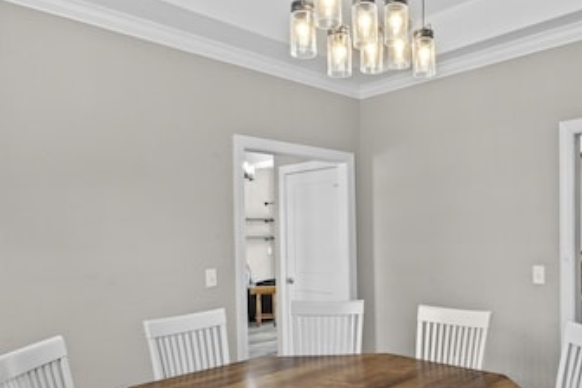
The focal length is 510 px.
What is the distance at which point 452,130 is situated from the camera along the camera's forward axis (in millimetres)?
3750

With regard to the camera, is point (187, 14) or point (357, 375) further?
point (187, 14)

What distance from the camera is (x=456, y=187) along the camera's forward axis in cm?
370

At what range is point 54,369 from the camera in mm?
1979

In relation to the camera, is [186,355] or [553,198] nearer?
[186,355]

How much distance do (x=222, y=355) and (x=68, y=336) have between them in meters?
0.88

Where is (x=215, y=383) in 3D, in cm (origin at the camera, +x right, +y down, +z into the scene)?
(-30, 79, 210)

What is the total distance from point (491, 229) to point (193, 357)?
217 cm

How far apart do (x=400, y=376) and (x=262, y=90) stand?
7.90ft

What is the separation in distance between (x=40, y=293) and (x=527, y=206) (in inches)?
115

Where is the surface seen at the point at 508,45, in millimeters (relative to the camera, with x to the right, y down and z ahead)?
(1468, -987, 3369)

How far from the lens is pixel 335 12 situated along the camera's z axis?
1.78m

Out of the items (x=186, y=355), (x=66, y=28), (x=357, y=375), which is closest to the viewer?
(x=357, y=375)

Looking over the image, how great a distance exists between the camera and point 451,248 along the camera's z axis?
12.2 feet

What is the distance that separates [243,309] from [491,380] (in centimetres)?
200

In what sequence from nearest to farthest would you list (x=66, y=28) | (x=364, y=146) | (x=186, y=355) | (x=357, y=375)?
(x=357, y=375)
(x=186, y=355)
(x=66, y=28)
(x=364, y=146)

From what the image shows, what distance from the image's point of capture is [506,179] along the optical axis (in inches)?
133

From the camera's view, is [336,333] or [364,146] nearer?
[336,333]

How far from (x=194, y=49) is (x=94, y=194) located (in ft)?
3.75

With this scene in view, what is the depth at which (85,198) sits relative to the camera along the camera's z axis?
3005 millimetres

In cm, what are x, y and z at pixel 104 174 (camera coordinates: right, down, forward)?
(-102, -10, 308)

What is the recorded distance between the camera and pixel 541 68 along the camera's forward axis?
3.25m

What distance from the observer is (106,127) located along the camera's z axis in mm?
3118
